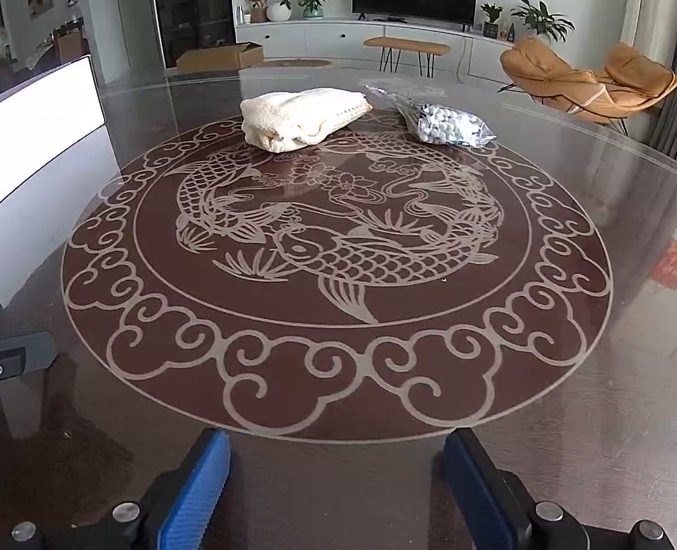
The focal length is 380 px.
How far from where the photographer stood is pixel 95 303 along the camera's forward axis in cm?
17.0

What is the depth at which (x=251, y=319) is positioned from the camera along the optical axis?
6.30 inches

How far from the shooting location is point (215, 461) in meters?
0.097

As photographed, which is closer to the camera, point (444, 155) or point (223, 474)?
point (223, 474)

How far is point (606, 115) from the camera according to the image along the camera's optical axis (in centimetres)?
134.6

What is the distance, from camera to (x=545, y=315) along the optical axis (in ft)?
0.535

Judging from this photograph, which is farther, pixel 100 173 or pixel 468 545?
pixel 100 173

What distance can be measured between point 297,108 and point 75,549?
10.79 inches

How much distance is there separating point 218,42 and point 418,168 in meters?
3.403

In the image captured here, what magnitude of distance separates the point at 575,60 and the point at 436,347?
2.958 meters

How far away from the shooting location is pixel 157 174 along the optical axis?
0.884 ft

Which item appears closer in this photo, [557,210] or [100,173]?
[557,210]

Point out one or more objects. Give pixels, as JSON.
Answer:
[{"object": "dark glass-topped table", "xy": [637, 407]}]

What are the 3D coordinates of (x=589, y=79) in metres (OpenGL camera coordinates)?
(1.033, 0.875, -1.200)

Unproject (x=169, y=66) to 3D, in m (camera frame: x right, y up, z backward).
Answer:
(-1.560, 2.059, -3.006)

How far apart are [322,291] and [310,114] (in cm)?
15.5

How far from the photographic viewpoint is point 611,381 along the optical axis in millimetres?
135

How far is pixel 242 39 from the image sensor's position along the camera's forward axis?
265.8 centimetres
